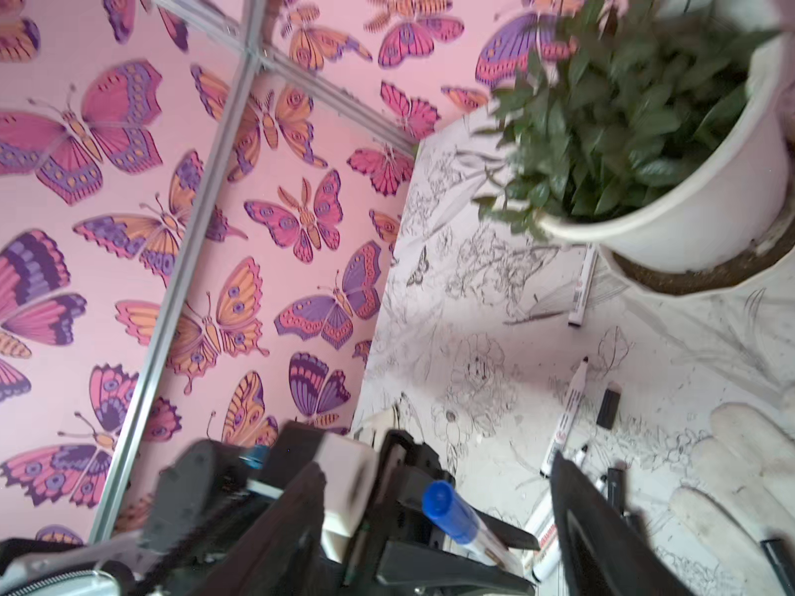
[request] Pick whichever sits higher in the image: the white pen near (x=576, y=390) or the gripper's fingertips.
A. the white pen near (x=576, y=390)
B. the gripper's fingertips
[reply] A
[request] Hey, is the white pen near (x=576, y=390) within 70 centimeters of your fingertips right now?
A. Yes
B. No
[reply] A
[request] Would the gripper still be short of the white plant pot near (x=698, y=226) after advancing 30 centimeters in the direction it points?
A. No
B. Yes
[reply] A
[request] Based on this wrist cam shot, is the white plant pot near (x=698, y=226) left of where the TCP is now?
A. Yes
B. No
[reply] B
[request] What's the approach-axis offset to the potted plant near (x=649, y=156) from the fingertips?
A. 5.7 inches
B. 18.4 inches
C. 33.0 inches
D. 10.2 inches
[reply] A
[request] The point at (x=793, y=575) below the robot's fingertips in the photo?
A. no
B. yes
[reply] B
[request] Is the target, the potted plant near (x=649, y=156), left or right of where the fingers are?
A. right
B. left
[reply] A
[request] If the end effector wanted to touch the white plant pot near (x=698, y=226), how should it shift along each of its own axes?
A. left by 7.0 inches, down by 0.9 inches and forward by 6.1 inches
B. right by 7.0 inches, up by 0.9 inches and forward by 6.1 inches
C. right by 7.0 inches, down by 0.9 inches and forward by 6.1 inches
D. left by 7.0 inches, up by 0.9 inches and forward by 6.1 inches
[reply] B
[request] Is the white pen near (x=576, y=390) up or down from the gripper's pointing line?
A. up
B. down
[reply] B
